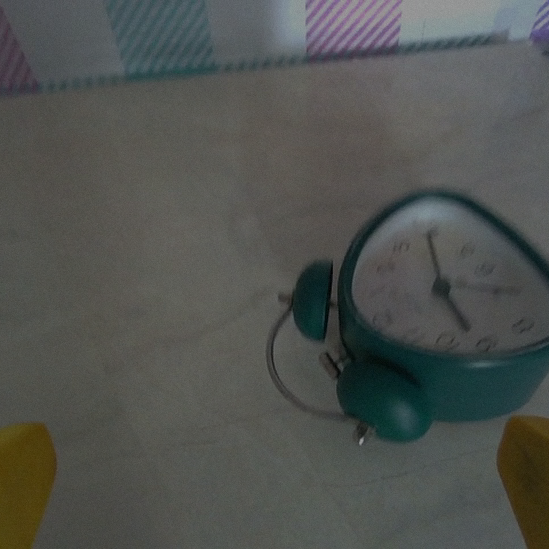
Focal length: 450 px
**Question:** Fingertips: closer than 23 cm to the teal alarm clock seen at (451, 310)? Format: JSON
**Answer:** {"result": true}

